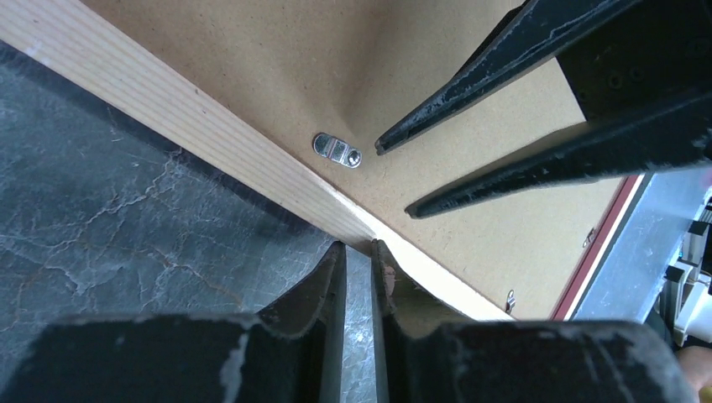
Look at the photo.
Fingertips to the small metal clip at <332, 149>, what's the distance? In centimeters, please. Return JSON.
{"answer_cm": 4.3}
